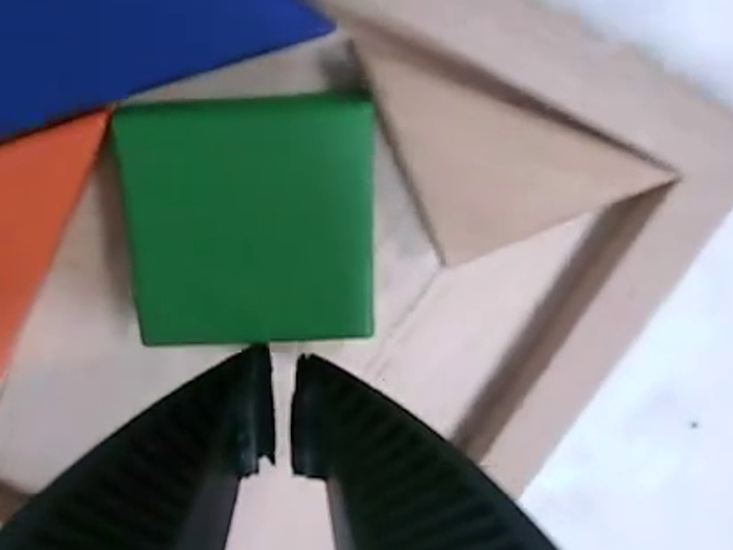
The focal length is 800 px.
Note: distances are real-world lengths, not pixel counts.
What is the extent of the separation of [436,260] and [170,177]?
44 mm

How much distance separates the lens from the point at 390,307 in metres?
0.131

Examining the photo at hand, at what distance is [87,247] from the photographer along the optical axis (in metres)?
0.122

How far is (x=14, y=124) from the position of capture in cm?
10.4

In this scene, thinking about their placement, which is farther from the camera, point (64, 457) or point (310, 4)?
point (64, 457)

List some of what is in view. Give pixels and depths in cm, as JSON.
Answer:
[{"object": "wood-coloured triangle", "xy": [494, 164], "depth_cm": 11.3}]

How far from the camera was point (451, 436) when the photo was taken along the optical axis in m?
0.141

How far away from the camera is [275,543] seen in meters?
0.148

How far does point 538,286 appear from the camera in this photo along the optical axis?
0.432ft

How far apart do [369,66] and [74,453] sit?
3.31 inches

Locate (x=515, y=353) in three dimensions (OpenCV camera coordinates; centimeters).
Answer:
(2.4, 1.3, 13.5)

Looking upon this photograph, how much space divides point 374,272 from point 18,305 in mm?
55

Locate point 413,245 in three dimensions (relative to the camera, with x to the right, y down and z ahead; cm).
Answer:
(0.7, -0.5, 12.7)

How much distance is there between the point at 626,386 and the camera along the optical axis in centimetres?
14.2

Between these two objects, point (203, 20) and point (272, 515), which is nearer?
point (203, 20)

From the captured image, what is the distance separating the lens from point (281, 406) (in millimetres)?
136

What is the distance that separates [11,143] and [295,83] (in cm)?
4.0
